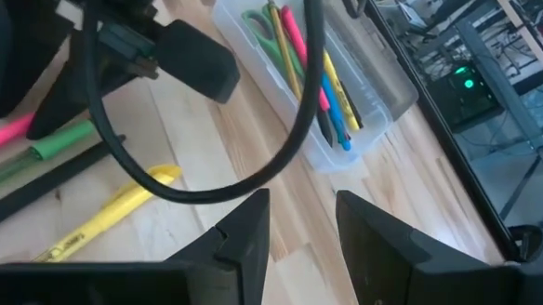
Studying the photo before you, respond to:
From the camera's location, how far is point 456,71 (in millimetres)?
2536

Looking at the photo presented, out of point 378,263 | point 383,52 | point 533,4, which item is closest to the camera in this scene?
point 378,263

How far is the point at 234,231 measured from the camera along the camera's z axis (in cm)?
7.3

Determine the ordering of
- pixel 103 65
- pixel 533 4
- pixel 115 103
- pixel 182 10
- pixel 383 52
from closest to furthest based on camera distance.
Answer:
pixel 103 65
pixel 115 103
pixel 182 10
pixel 383 52
pixel 533 4

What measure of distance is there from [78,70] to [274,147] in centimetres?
17.2

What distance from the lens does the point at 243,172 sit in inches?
10.18

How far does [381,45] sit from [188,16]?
305mm

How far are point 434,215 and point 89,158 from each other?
407 millimetres

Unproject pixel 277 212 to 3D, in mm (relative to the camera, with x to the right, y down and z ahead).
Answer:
(5, 52, 261)

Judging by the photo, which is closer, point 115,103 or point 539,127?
point 115,103

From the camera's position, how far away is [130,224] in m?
0.193

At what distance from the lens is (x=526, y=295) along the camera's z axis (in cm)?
3.6

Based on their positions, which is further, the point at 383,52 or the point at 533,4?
the point at 533,4

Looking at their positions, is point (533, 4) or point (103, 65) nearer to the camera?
point (103, 65)

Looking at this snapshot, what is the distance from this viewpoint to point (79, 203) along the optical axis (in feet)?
0.597

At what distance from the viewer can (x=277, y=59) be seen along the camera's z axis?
33.1 cm

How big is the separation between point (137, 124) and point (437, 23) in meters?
3.544

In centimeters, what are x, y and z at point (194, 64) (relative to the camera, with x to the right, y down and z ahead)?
(-3.8, -4.3, 14.8)

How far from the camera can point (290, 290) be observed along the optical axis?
0.237 meters

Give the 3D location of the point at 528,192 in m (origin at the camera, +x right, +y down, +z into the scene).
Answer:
(2.819, 0.433, 3.237)

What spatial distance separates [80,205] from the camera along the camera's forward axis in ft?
0.596

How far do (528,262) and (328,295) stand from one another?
399 mm

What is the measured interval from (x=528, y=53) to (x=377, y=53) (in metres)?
2.938
